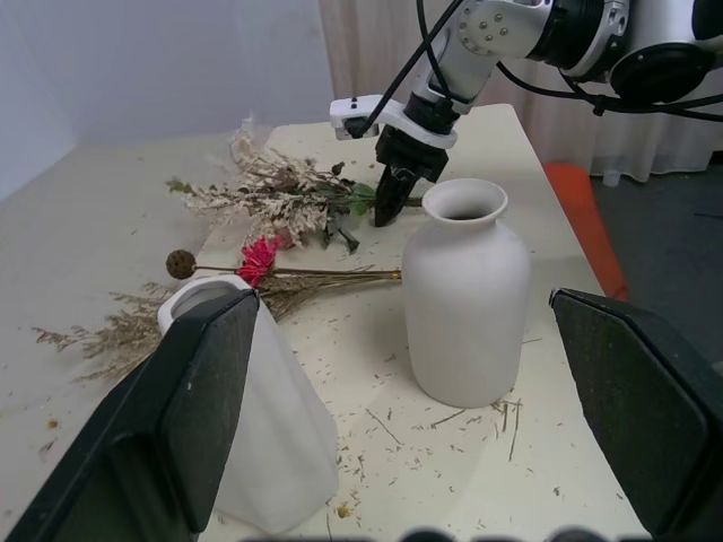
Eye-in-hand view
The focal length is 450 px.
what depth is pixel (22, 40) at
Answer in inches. 27.7 inches
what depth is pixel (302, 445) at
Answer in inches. 8.4 inches
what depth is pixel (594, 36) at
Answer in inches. 12.3 inches
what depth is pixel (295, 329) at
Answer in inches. 14.3 inches
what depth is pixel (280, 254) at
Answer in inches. 17.7 inches
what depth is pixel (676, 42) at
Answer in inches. 11.2 inches
